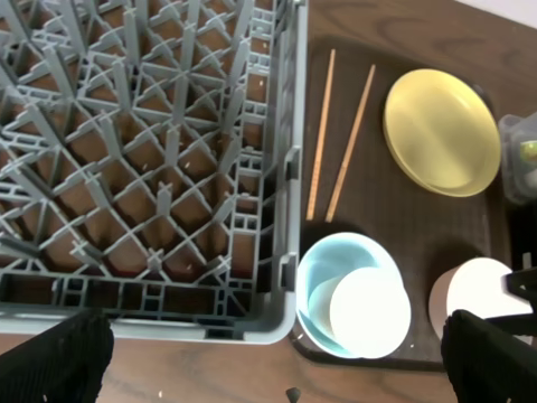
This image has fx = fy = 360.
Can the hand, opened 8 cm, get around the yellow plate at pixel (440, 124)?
No
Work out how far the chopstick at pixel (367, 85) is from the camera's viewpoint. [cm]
48.8
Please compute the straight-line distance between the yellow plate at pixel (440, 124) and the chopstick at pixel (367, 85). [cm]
11.8
